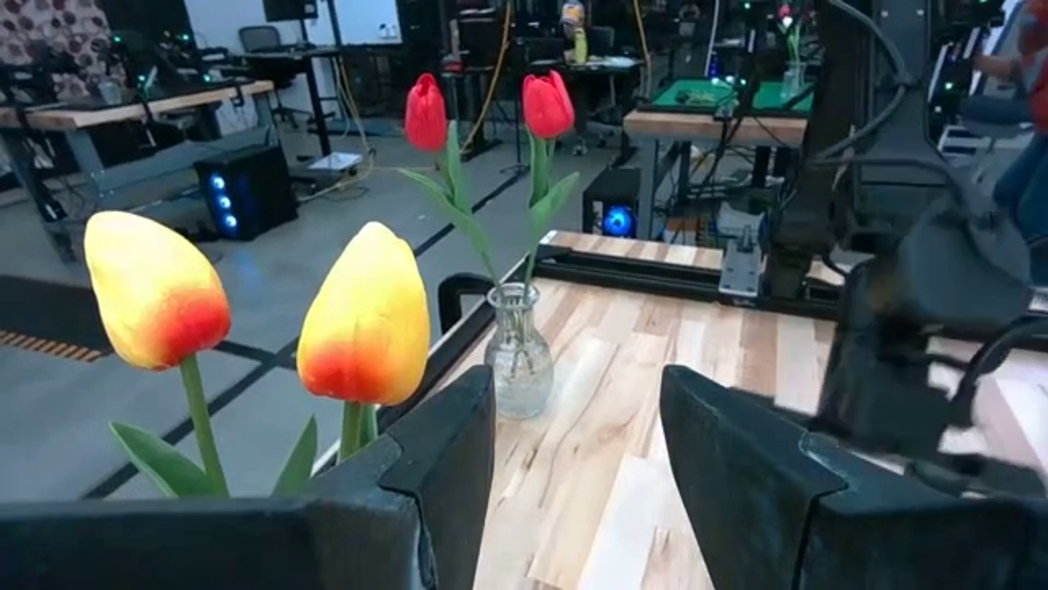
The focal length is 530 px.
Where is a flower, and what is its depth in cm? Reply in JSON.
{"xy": [154, 277], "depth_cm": 14.1}
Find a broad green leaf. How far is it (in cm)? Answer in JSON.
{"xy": [303, 456], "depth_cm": 16.5}
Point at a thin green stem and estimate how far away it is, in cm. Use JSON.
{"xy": [190, 369], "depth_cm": 14.9}
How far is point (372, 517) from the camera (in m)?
0.047
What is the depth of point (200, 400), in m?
0.151
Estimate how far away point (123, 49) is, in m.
2.967
